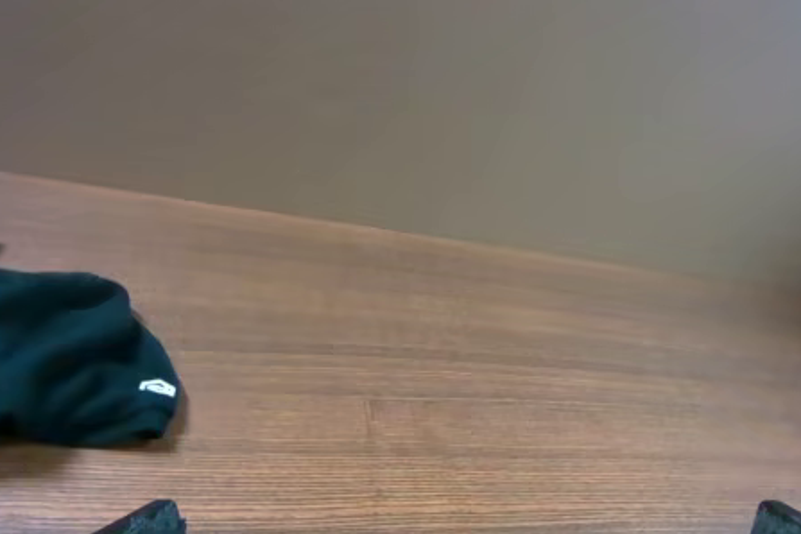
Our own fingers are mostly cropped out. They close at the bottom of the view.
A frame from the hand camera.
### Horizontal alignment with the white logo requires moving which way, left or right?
left

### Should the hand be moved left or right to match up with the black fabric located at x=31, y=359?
left

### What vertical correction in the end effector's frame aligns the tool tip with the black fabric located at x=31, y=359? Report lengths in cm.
down: 6.6

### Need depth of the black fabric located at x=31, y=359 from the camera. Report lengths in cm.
28.0

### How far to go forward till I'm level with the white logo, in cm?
19.4

